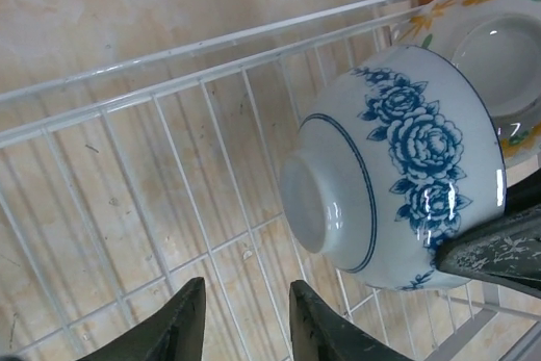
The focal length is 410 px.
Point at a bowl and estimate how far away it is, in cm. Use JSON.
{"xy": [393, 171], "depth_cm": 15.0}
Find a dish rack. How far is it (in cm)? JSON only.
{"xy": [72, 197], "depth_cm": 21.8}
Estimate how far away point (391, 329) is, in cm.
37.0
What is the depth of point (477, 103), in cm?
14.6
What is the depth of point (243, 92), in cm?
26.7
